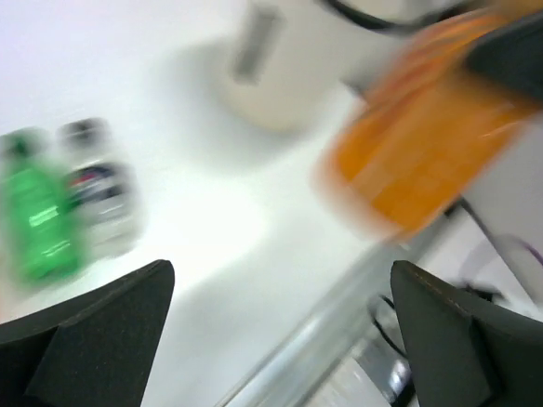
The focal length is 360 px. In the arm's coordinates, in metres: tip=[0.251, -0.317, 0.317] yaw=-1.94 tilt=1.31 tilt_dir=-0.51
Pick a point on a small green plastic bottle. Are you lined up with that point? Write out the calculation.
Small green plastic bottle: pixel (37, 219)
Where the gripper would land, going straight down: (165, 336)
Error right in the image ≈ -0.141 m
Error up in the image ≈ 0.101 m
Image right, in the arm's axes = (cos(yaw), sin(yaw)) = (cos(-1.94), sin(-1.94)) = (-0.361, -0.933)
Image up, in the arm's axes = (-sin(yaw), cos(yaw)) = (0.933, -0.361)
Move = error right × image right + error up × image up = -0.141 × (-0.361, -0.933) + 0.101 × (0.933, -0.361) = (0.145, 0.095) m
Target = tip + move = (0.251, -0.317) + (0.145, 0.095) = (0.396, -0.222) m
Distance to move = √(0.145² + 0.095²) = 0.173 m
Lined up (within 0.02 m)? 0.173 ≥ 0.02, so no
